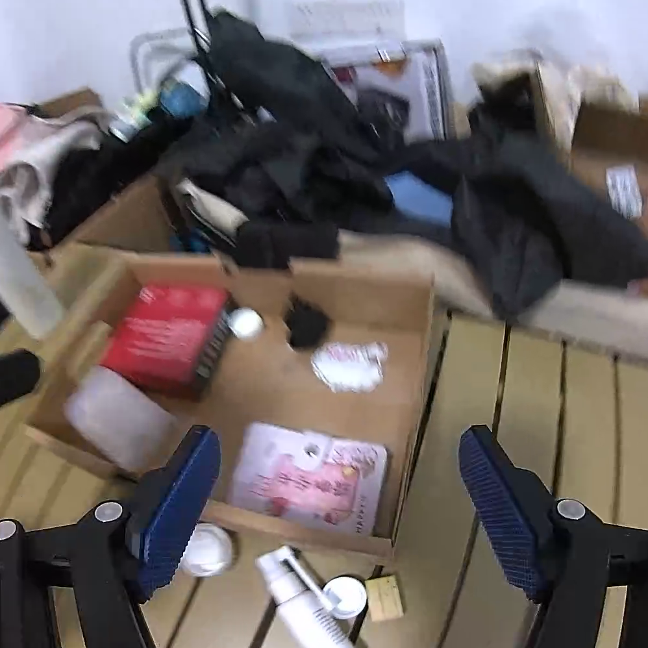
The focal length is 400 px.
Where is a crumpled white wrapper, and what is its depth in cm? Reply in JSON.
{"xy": [350, 365], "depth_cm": 34.0}
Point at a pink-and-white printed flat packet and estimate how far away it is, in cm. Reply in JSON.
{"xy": [311, 478], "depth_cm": 26.0}
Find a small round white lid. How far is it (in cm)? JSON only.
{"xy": [344, 597], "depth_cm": 21.5}
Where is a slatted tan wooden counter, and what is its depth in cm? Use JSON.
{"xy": [639, 436], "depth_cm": 26.6}
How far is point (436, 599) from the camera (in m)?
0.216
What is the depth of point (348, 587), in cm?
22.0
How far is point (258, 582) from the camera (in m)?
0.232
